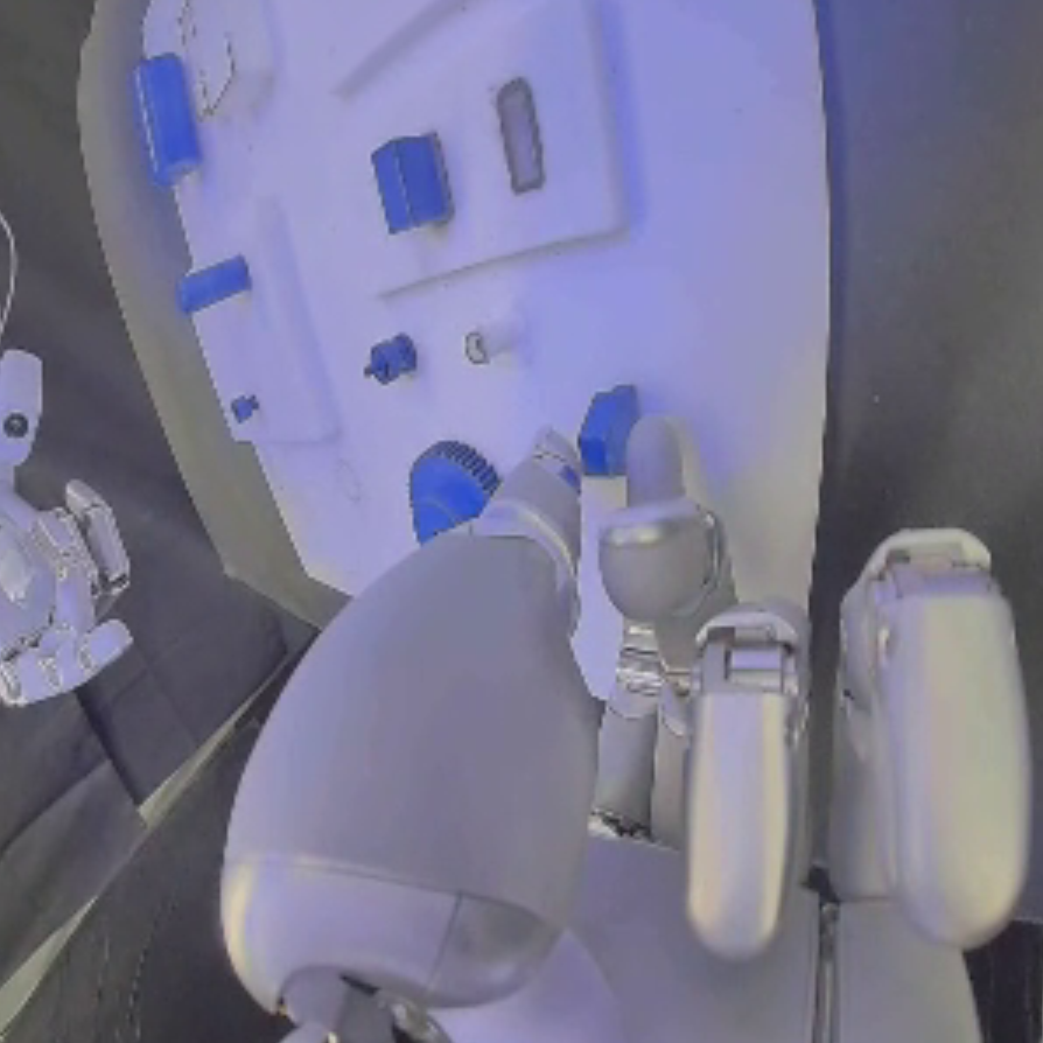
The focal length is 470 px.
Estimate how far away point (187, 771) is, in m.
0.921
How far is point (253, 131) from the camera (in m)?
0.168
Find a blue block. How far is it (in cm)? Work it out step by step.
Position in the image: (411, 173)
Endpoints: (402, 137), (423, 226)
Span in the image = √((423 − 402)² + (226 − 137)²) = 91 px
Physical span ≈ 2.3 cm
Distance from the camera = focal length × physical span ÷ span in the image = 470 × 2.3 ÷ 91 = 11.9 cm
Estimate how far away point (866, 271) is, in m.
0.093
